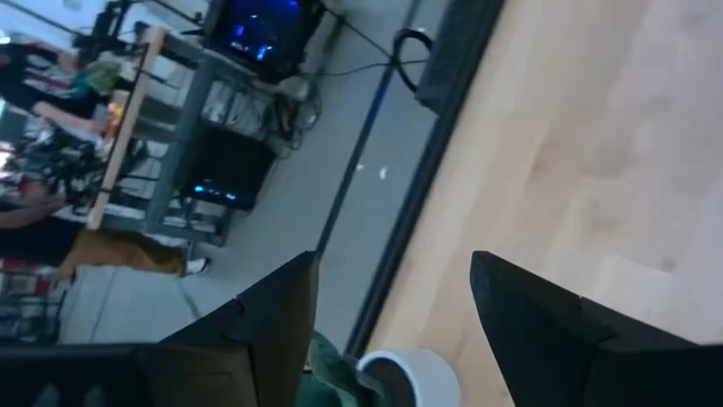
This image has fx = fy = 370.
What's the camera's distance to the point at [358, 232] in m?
1.75 m.
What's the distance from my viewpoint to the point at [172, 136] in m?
2.12 m.
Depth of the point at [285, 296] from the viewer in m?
0.08 m.
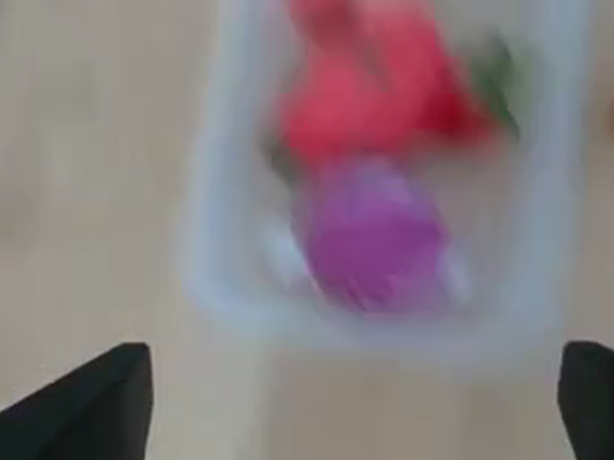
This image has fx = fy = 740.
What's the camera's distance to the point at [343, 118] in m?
0.26 m.
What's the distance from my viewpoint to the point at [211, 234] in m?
0.30 m.
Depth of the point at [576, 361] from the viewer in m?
0.10 m.
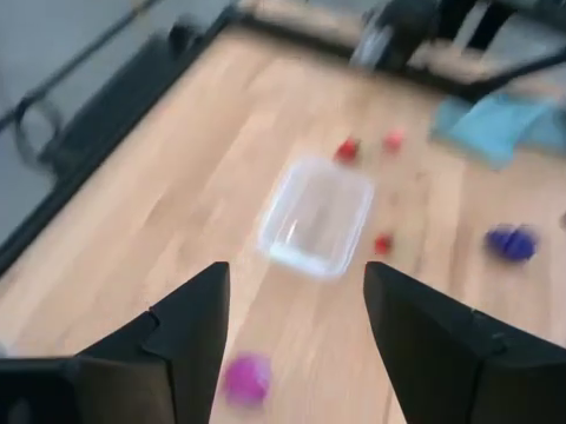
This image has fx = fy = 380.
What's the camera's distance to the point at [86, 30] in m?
2.04 m.
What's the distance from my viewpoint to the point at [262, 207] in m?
0.56 m.
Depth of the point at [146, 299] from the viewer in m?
0.47 m.
